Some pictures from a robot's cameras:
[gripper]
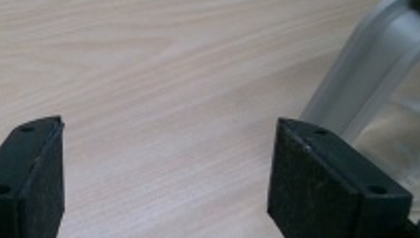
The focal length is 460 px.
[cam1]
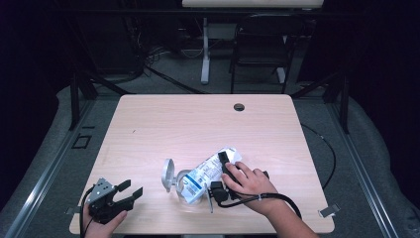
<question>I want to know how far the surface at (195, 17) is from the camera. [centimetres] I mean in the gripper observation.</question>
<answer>~29.3 cm</answer>
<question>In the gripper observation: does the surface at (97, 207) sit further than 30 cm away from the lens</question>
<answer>No</answer>
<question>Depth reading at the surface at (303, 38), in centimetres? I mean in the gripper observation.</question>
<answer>~30.4 cm</answer>
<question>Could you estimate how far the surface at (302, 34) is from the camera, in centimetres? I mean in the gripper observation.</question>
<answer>~30.7 cm</answer>
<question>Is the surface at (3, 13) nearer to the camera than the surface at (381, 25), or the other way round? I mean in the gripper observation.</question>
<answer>The surface at (381, 25)</answer>
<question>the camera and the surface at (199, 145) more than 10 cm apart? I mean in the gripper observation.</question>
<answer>Yes</answer>
